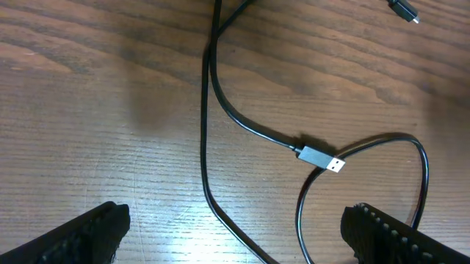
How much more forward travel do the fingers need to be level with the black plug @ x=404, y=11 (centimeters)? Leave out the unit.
15.0

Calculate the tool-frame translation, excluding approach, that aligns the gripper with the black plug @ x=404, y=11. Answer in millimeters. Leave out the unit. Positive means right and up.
(139, 76)

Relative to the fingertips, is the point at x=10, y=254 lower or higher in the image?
lower

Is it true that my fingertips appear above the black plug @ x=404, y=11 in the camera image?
no

